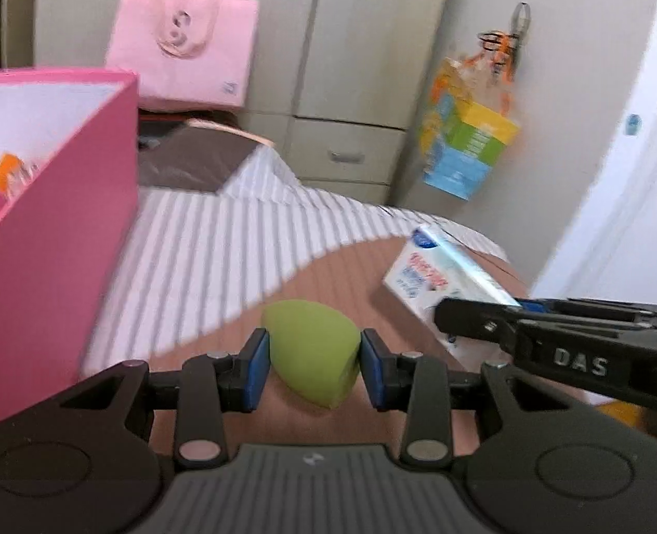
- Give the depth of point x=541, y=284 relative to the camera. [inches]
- Close to 24.4 in.
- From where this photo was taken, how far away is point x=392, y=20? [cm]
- Looks like 86.2 cm.
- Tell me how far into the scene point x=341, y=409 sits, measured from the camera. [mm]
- 200 mm, roughly.
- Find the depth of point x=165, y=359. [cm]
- Somewhere near 19.5 cm.
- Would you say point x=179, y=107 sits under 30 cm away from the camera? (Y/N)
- N
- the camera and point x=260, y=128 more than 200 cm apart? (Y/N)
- N
